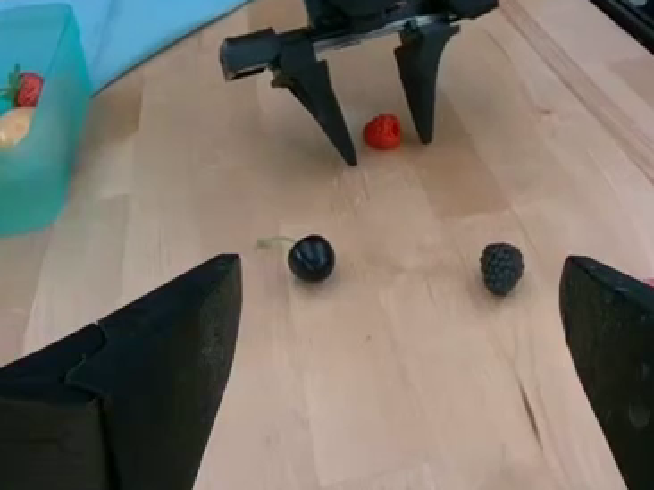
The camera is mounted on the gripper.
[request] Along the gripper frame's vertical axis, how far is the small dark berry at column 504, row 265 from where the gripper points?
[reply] down 3.4 inches
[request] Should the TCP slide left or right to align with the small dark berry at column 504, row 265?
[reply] right
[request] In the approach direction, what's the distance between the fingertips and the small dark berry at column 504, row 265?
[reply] about 6.5 inches
